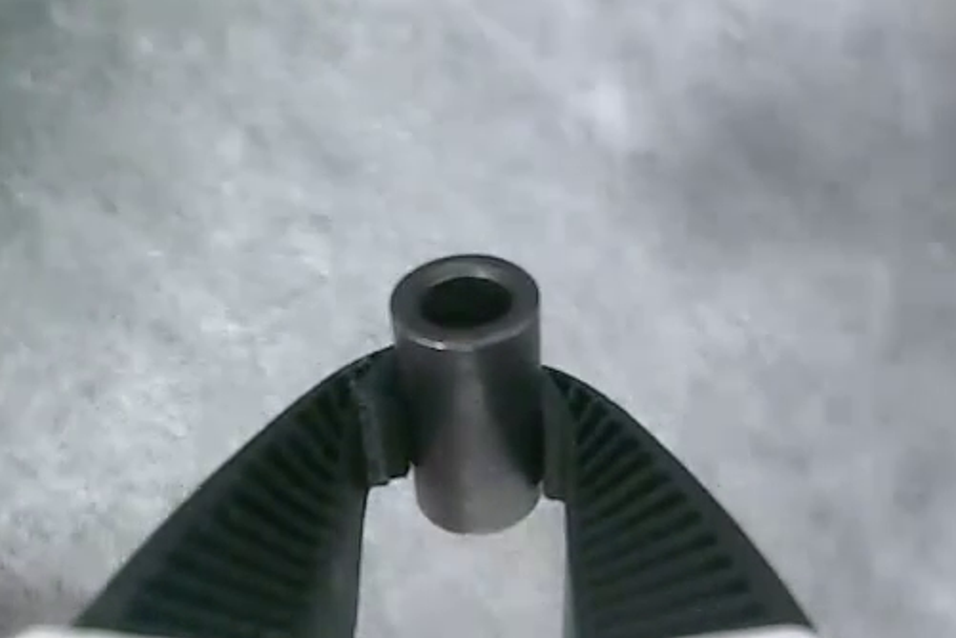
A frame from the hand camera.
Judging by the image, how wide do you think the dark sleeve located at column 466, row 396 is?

~0.7in.

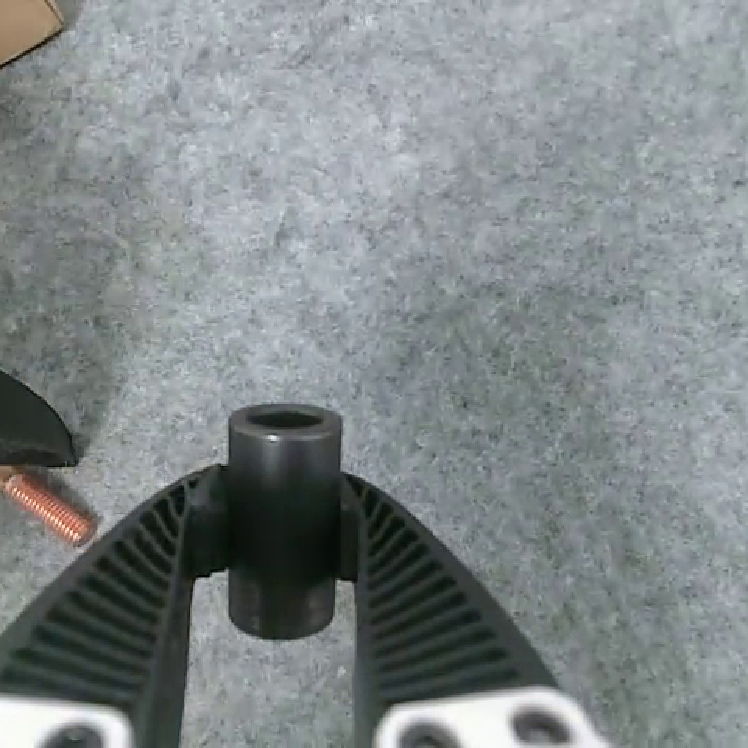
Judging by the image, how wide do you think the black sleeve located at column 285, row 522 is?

~0.8in.

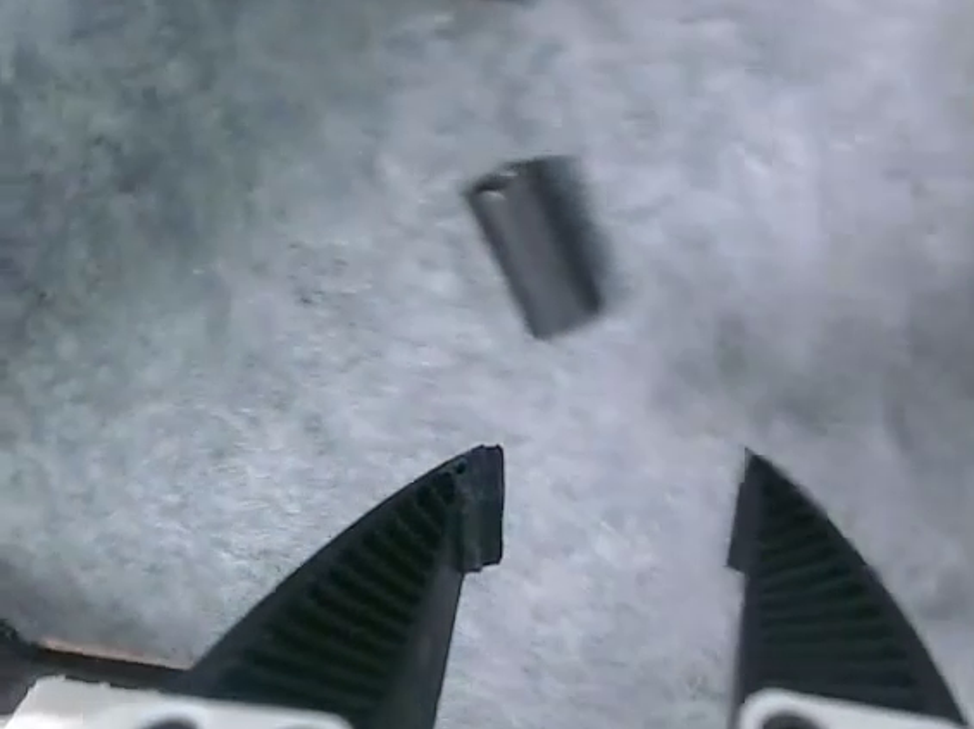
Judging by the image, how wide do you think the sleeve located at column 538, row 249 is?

~0.9in.

